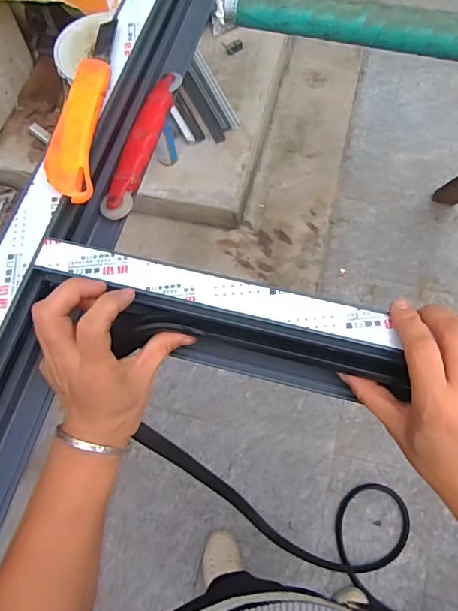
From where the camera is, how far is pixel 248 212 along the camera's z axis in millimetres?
1712

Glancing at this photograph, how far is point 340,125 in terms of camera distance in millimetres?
1876

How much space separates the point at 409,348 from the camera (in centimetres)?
31.0

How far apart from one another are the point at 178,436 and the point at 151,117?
1118mm

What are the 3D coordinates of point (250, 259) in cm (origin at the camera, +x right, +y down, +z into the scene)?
(7.4, -15.9, 163.5)

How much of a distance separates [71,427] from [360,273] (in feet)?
4.60

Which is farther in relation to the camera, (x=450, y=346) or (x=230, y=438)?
(x=230, y=438)

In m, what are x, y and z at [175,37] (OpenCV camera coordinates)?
(-0.064, -0.319, 0.565)

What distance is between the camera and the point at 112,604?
127.6 cm

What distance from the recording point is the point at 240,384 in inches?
58.32

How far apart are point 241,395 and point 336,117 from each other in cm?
117.4

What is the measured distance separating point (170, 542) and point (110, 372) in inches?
46.23

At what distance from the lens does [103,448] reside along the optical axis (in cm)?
37.3

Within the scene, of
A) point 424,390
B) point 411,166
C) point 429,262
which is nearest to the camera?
point 424,390

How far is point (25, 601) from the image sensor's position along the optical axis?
348mm

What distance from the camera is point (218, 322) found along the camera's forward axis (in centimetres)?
36.2

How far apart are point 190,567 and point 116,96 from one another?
1253 millimetres

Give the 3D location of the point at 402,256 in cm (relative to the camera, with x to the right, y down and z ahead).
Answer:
(60.0, -17.1, 165.0)

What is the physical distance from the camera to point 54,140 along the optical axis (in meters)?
0.40

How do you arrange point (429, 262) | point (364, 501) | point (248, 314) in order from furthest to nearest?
1. point (429, 262)
2. point (364, 501)
3. point (248, 314)

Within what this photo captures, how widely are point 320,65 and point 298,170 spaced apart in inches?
20.80

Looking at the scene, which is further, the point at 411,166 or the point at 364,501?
the point at 411,166

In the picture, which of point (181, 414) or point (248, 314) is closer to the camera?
point (248, 314)
